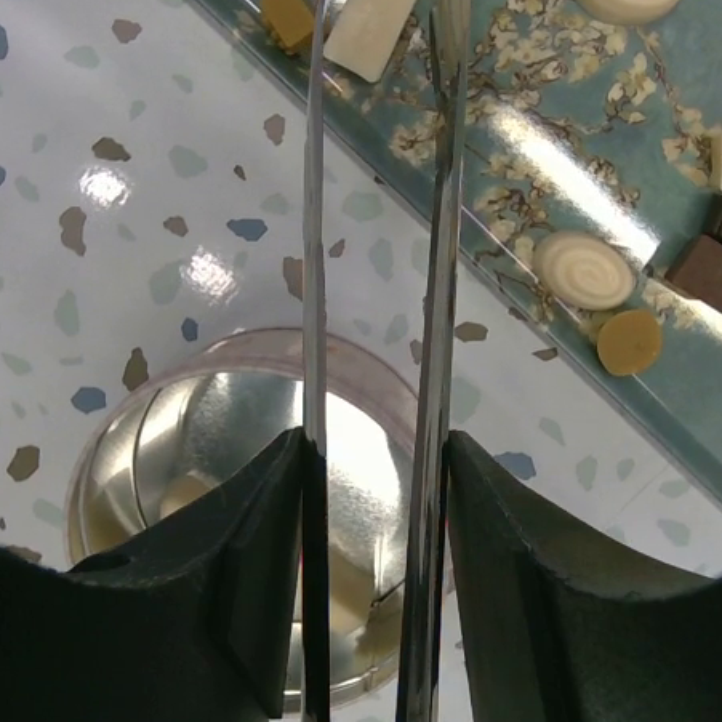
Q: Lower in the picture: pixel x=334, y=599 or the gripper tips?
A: Pixel x=334, y=599 is lower in the picture.
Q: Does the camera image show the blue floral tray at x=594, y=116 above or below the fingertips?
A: The blue floral tray at x=594, y=116 appears above the fingertips in the camera image.
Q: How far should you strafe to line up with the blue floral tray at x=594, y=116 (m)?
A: 0.079 m right to line up with the blue floral tray at x=594, y=116.
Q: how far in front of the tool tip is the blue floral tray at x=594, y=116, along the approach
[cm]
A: Looks like 13.6 cm.
